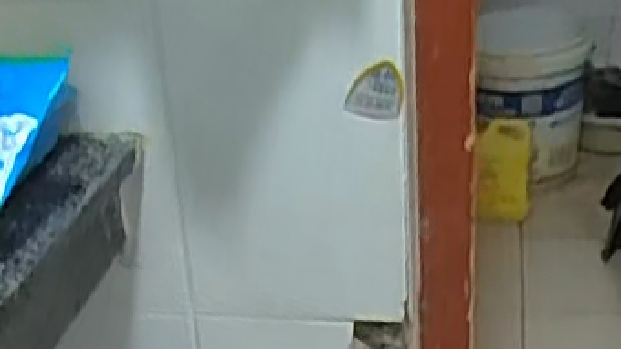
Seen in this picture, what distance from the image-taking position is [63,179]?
32.38 inches

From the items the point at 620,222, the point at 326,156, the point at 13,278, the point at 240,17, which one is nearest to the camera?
the point at 13,278

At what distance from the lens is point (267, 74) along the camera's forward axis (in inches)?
34.44

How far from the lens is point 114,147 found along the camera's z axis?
866mm

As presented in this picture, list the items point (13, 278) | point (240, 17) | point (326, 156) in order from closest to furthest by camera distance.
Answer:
point (13, 278) < point (240, 17) < point (326, 156)

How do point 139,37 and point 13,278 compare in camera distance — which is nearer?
point 13,278

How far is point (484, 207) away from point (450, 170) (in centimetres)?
137.1

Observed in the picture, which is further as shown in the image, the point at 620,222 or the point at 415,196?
the point at 620,222

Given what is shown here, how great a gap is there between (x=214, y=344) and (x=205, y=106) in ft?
0.74

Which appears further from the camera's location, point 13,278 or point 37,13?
point 37,13

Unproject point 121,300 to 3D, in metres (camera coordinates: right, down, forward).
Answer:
(-0.181, 0.121, 0.977)

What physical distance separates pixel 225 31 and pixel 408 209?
22.4 centimetres

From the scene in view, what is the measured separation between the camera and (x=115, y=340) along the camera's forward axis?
100.4cm

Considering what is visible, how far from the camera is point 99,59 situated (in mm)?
910

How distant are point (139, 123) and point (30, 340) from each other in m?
0.28

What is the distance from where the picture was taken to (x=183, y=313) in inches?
37.81

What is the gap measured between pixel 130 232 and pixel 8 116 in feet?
0.81

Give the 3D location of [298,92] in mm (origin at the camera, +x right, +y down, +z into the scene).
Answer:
(-10, -69, 879)

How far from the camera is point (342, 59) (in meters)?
0.84

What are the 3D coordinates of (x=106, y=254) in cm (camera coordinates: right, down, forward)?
(-19.0, 7.5, 95.3)

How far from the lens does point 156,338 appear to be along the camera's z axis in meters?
0.99

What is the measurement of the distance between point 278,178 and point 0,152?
317 millimetres

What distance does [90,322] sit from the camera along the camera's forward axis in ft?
3.29
